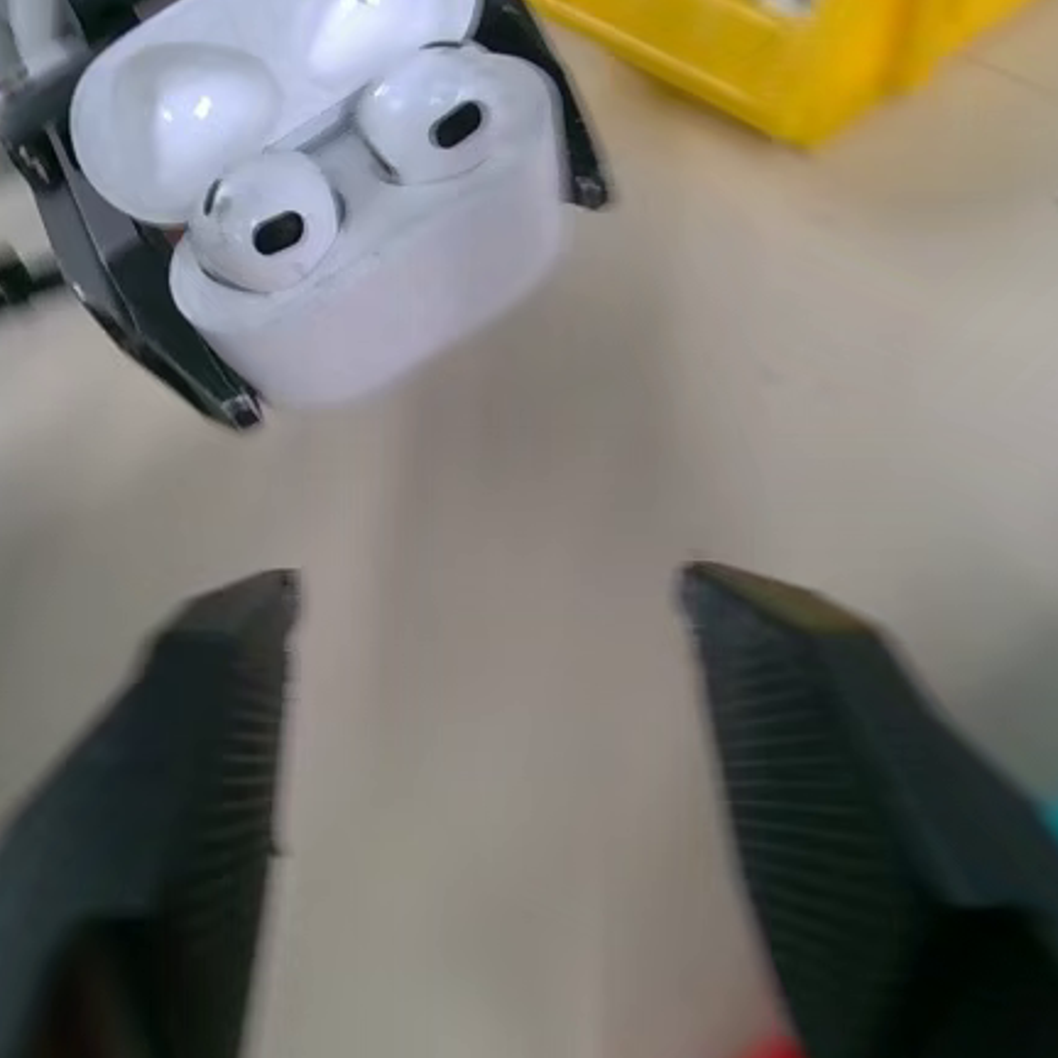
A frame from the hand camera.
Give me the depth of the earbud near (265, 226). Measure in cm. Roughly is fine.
12 centimetres
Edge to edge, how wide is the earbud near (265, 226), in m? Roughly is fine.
0.02 metres
